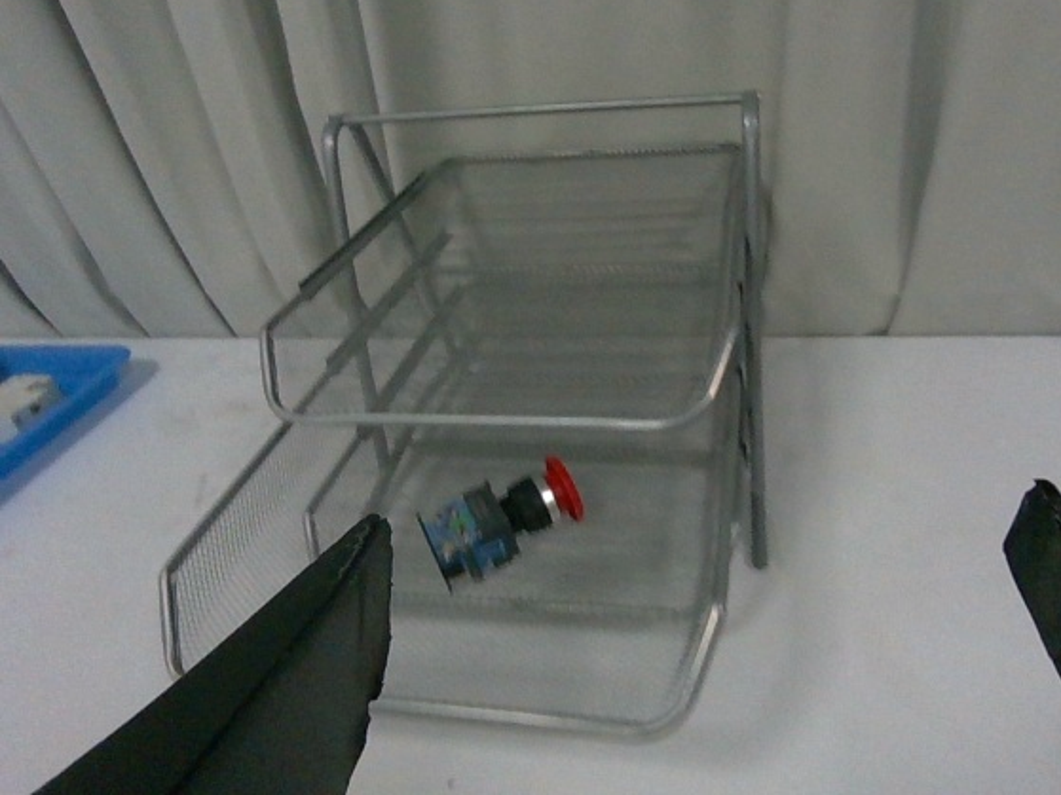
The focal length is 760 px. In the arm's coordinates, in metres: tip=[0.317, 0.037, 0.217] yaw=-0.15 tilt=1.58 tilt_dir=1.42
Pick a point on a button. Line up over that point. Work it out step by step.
Button: at (500, 518)
Spot straight below the gripper: below the image
Error right in the image: about -0.079 m
Error up in the image: about 0.211 m
Image right, in the arm's axes = (cos(yaw), sin(yaw)) = (cos(-0.15), sin(-0.15)) = (0.989, -0.149)
Image up, in the arm's axes = (-sin(yaw), cos(yaw)) = (0.149, 0.989)
Move = error right * image right + error up * image up = -0.079 * (0.989, -0.149) + 0.211 * (0.149, 0.989) = (-0.047, 0.220) m
Target = tip + move = (0.317, 0.037) + (-0.047, 0.220) = (0.270, 0.257) m
Distance to move = sqrt((-0.047)^2 + 0.220^2) = 0.225 m
Lined up already (within 0.02 m)? 0.225 >= 0.02, so no
